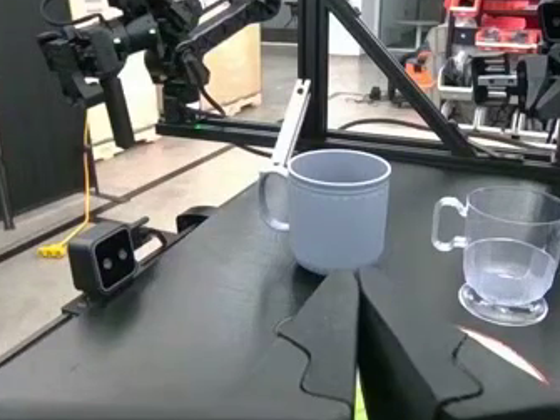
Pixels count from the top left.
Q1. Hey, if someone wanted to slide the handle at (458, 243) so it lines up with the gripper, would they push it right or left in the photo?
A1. left

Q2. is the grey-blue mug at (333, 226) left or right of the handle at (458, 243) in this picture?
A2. left

